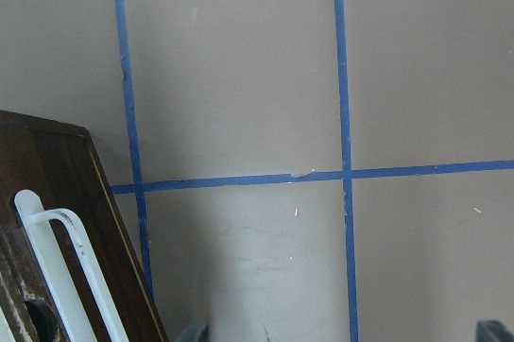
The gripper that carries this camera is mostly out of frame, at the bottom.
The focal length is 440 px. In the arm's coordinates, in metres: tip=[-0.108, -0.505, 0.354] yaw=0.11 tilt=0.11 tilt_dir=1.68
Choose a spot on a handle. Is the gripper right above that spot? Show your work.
Handle: pixel (34, 217)
Where the gripper would land: (327, 228)
Offset right in the picture: about -0.228 m
Offset up in the picture: about 0.029 m
Picture right, in the arm's axes = (cos(yaw), sin(yaw)) = (cos(0.11), sin(0.11)) = (0.994, 0.110)
Picture up, in the arm's axes = (-sin(yaw), cos(yaw)) = (-0.110, 0.994)
Move = offset right * picture right + offset up * picture up = -0.228 * (0.994, 0.110) + 0.029 * (-0.110, 0.994) = (-0.230, 0.004) m
New position = tip + move = (-0.108, -0.505) + (-0.230, 0.004) = (-0.338, -0.501) m
Distance to move = sqrt((-0.230)^2 + 0.004^2) = 0.230 m
Lined up (within 0.02 m)? 0.230 >= 0.02, so no
